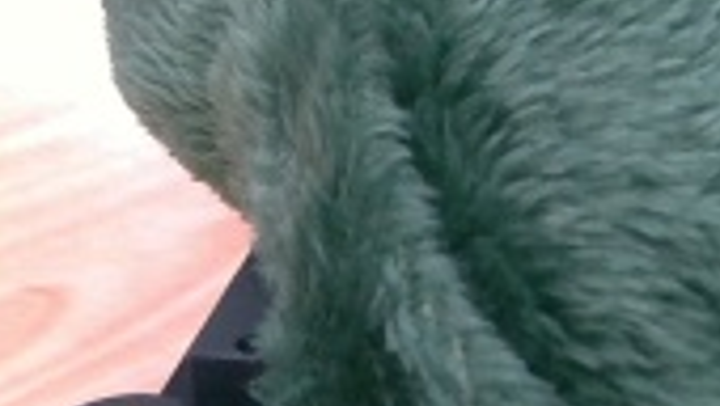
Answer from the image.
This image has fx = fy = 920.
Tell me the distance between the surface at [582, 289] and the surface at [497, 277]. 0.6 centimeters
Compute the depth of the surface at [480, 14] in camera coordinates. 6.9 centimeters
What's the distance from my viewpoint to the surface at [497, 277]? 6.5 centimeters
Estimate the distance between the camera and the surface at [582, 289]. 6.2 centimeters
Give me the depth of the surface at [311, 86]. 7.3 centimeters
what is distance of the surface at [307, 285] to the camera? 7.3 centimeters
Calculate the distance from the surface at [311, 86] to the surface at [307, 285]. 1.6 centimeters
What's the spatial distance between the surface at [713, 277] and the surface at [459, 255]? 1.8 centimeters
